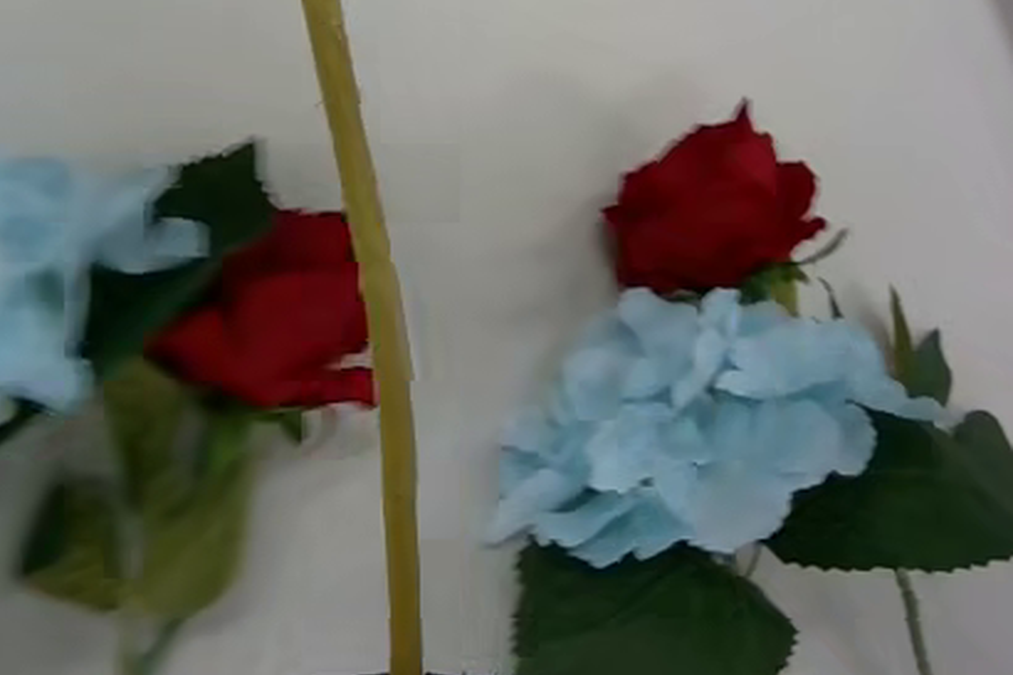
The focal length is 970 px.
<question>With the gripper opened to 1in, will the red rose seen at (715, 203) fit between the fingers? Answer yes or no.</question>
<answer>No.</answer>
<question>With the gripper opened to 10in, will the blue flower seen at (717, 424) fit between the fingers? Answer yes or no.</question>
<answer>Yes.</answer>
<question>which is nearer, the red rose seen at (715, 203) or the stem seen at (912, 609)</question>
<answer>The red rose.</answer>
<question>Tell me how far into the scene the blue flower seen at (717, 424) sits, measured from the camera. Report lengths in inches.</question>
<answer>13.1in.</answer>
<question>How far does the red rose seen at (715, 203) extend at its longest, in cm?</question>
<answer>8.4cm.</answer>
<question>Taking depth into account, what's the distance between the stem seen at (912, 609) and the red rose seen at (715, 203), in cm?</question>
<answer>22.0cm.</answer>
